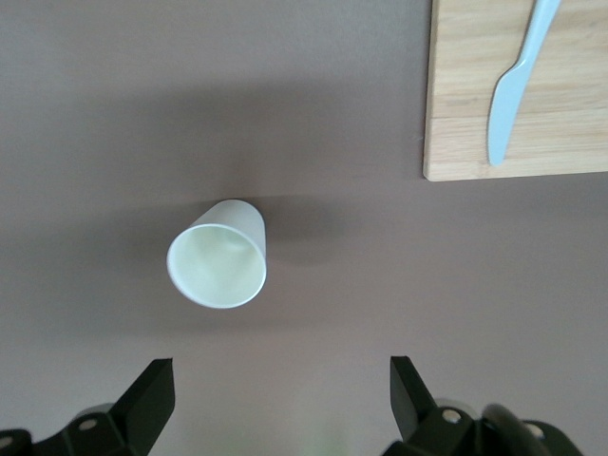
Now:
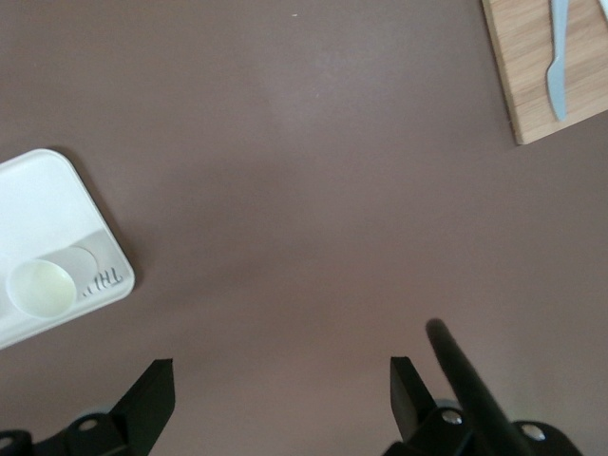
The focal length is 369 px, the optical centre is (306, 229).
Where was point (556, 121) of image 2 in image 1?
[486, 163]
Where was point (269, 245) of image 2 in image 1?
[18, 193]
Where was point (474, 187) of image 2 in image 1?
[340, 215]
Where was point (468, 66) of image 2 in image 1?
[383, 23]
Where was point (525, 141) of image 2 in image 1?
[432, 176]
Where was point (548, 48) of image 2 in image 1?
[515, 44]
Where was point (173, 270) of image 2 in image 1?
out of view
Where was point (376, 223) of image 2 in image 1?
[184, 216]
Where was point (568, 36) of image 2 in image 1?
[553, 32]
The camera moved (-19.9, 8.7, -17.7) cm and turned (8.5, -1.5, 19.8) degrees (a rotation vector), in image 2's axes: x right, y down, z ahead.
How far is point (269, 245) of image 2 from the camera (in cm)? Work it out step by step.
In image 1: (18, 193)
Lens distortion: small
Corrected for the turn = (18, 193) rotated by (-8.5, 1.5, -19.8) degrees = (43, 345)
Shift in x = 43 - 269 = -226 px
Pixels from centre = 43 - 306 = -263 px
Depth = (focal length · move right - pixels from centre · move ahead) / shift = (369 · (-19.9) - (-263) · (-17.7)) / (-226) = (-7343.1 - 4655.1) / (-226) = -11998.2 / (-226) = 53.1 cm
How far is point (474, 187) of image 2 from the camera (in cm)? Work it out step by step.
In image 1: (340, 215)
Lens distortion: small
Corrected for the turn = (340, 215) rotated by (-8.5, 1.5, -19.8) degrees = (352, 256)
Shift in x = 352 - 474 = -122 px
Pixels from centre = 352 - 306 = 46 px
Depth = (focal length · move right - pixels from centre · move ahead) / shift = (369 · (-19.9) - 46 · (-17.7)) / (-122) = (-7343.1 - (-814.2)) / (-122) = -6528.9 / (-122) = 53.5 cm
